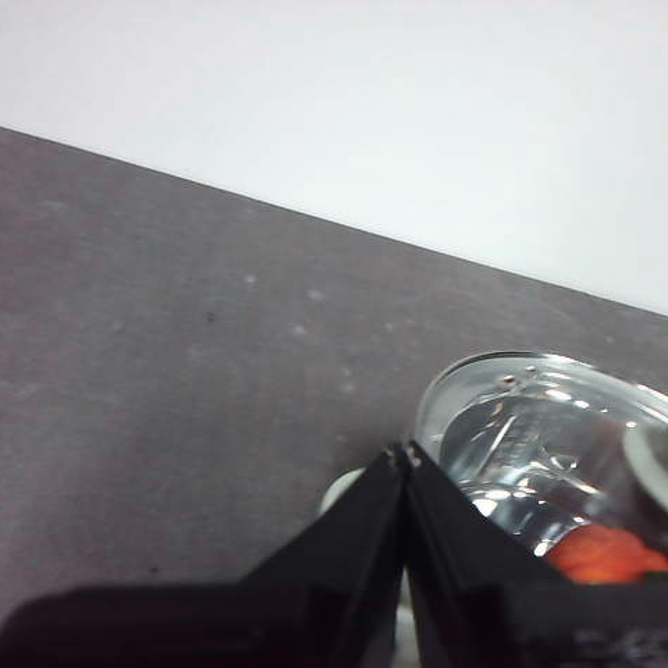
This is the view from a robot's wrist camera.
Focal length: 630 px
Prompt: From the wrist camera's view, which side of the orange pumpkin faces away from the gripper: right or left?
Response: right

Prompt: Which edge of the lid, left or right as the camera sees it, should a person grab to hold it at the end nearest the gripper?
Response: left

